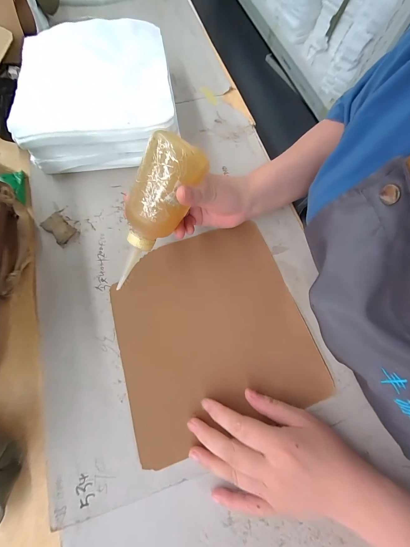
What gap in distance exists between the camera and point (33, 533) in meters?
0.234

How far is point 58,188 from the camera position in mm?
359

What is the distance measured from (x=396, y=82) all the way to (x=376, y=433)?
334mm

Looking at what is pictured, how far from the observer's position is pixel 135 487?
24.8 centimetres

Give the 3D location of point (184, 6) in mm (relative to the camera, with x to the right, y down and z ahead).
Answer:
(-46, -595, 509)

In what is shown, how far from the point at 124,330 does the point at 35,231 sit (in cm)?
19.2

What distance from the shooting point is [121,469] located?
0.823 ft

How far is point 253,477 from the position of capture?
22.6cm

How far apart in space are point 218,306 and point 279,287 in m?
0.084

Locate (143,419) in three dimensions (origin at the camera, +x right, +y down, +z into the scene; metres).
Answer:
(-0.066, 0.154, 0.264)

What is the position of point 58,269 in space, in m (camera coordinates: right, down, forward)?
(-0.193, -0.007, 0.315)

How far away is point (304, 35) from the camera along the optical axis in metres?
1.383

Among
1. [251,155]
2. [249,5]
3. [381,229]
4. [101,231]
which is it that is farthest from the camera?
[249,5]

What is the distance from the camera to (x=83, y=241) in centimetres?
33.3

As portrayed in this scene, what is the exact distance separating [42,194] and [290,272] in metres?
0.378

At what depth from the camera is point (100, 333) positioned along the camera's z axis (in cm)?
29.3

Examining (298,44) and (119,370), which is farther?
(298,44)

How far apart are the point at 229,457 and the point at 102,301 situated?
0.714 feet

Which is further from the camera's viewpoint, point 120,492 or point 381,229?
point 120,492

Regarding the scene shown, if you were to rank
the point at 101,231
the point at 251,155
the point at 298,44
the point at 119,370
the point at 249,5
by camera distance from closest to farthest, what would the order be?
the point at 119,370 → the point at 101,231 → the point at 251,155 → the point at 298,44 → the point at 249,5

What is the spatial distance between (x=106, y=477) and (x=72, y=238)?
0.915ft

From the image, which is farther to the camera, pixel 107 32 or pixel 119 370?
pixel 107 32

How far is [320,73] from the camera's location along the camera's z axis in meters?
1.383
